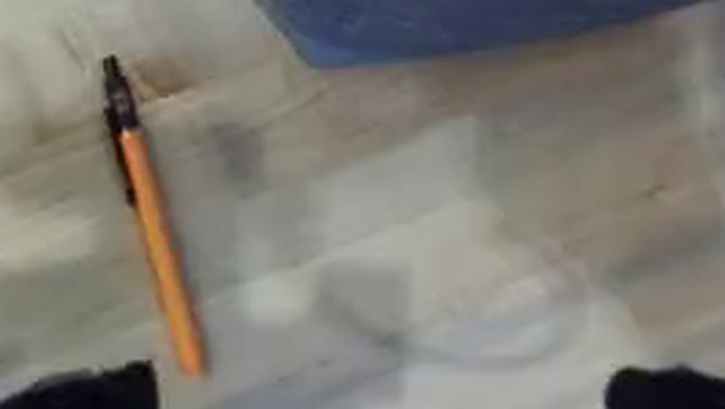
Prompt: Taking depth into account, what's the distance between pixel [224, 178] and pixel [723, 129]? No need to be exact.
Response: 0.24 metres.

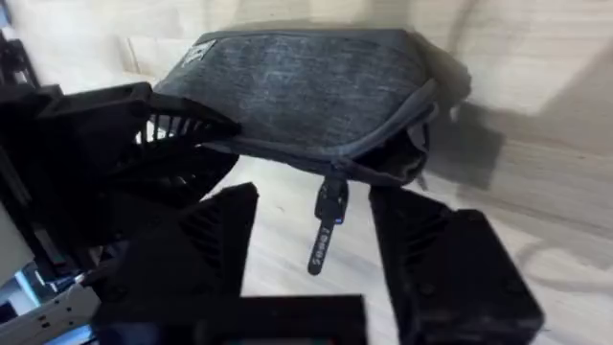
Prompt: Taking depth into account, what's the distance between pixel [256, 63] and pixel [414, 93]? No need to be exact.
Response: 0.11 metres.

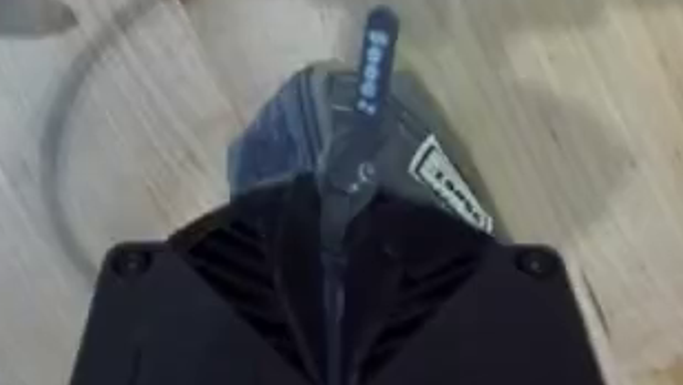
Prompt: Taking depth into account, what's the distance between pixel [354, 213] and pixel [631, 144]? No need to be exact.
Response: 0.15 metres.

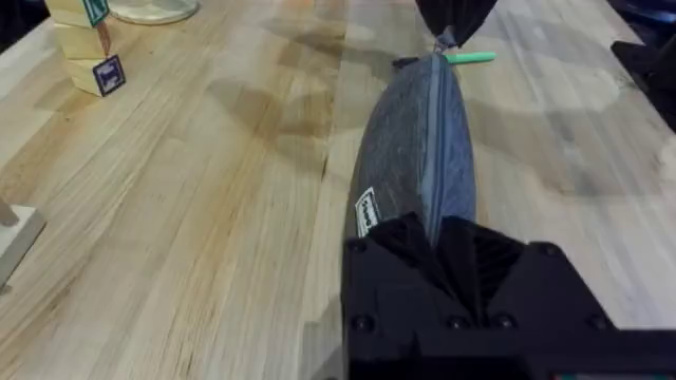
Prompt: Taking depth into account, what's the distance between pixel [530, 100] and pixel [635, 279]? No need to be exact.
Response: 0.22 metres.

